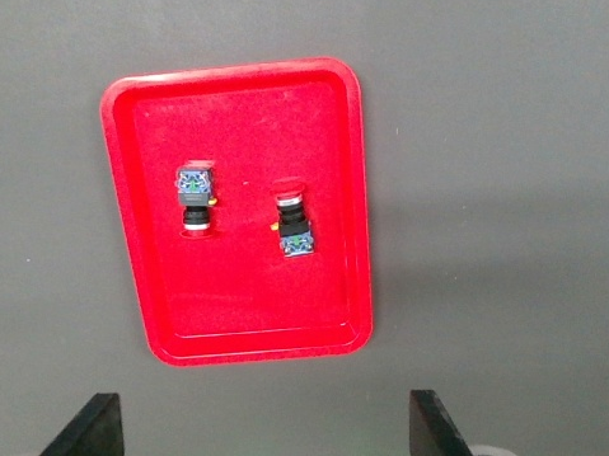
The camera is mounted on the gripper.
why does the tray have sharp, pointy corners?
it doesn't, its corners are rounded.

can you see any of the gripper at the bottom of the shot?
yes, two dark fingertips

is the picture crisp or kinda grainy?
it's a bit grainy and soft, though the main things are still easy to make out.

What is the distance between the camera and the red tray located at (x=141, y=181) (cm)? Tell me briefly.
About 54.5 centimeters.

